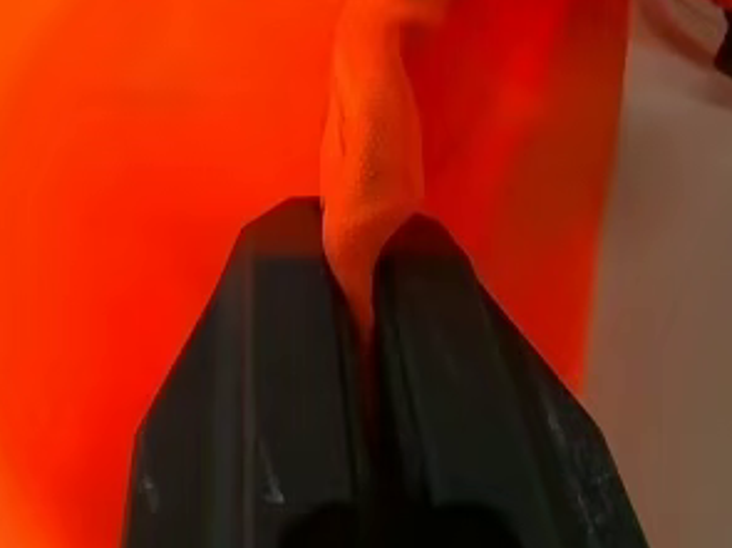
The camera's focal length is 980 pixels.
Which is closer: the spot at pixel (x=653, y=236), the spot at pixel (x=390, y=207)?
the spot at pixel (x=390, y=207)
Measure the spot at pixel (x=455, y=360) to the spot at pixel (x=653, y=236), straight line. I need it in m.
~0.078 metres
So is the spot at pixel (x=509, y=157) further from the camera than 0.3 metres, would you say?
nope
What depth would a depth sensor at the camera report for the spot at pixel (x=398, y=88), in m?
~0.077 metres
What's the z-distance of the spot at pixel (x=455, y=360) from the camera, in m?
~0.070 metres
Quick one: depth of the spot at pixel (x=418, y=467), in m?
~0.065 metres
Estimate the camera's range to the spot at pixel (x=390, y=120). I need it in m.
~0.076 metres
